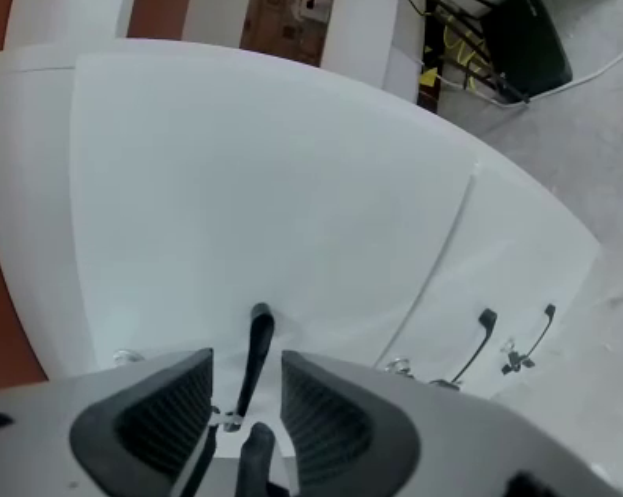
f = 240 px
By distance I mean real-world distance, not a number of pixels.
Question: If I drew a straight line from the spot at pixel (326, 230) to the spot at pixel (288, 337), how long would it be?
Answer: 61 mm

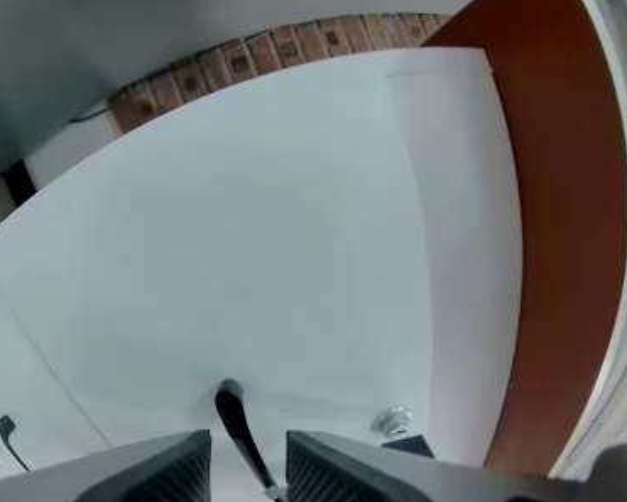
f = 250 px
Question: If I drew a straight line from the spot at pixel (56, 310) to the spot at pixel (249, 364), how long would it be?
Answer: 94 mm

